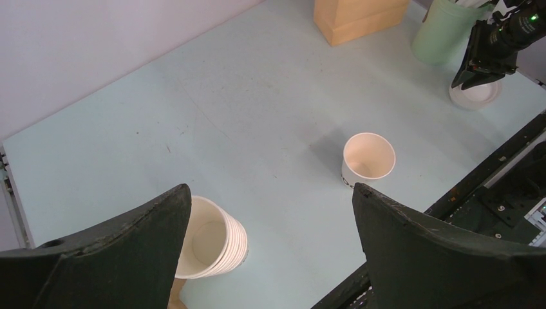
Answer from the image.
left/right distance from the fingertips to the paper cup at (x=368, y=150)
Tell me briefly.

Approximately 182 millimeters right.

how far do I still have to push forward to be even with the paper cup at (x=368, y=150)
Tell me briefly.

Roughly 261 millimeters ahead of the tips.

